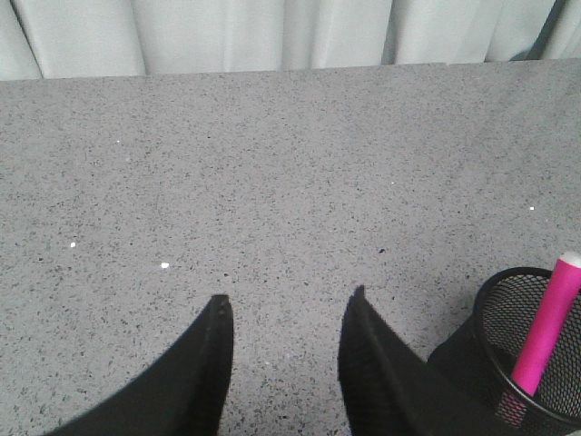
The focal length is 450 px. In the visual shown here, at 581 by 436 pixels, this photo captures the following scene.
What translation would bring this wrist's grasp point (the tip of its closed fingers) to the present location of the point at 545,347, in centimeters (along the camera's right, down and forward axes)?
(14.4, 5.1, 14.0)

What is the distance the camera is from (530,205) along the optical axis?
440 millimetres

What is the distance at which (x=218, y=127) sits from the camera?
45.9 centimetres

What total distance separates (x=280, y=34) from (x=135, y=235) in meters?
0.286

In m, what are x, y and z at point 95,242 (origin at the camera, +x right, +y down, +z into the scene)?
(-0.154, 0.033, 0.354)

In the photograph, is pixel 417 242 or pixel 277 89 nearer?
pixel 417 242

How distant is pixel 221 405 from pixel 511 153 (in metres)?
0.469

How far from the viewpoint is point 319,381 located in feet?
0.999

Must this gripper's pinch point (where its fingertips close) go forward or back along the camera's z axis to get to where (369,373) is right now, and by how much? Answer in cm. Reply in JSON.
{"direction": "back", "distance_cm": 1.8}

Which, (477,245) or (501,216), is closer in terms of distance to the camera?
(477,245)

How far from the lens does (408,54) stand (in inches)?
22.87

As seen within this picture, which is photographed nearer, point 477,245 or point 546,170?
point 477,245

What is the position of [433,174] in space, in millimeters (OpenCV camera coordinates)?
(143, -25, 452)

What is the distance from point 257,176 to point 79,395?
0.734 ft

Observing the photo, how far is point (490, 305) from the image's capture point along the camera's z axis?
28.4 cm

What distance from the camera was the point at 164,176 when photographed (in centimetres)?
40.7

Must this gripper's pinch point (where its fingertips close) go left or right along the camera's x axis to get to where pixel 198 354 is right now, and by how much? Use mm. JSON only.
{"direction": "left", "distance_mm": 17}

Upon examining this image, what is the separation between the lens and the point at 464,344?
10.39 inches

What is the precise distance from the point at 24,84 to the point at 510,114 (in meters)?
0.538

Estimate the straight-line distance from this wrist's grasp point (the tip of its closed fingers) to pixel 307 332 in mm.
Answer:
220

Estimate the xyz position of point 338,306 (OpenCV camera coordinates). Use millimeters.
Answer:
(36, 82, 343)

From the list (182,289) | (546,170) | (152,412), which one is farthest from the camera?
(546,170)

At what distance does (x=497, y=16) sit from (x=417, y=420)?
0.613 m

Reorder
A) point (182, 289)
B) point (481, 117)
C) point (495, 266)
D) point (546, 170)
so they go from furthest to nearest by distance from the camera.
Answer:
1. point (481, 117)
2. point (546, 170)
3. point (495, 266)
4. point (182, 289)

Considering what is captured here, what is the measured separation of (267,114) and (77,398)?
0.313 metres

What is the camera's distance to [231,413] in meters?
0.285

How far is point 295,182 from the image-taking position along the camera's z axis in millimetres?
423
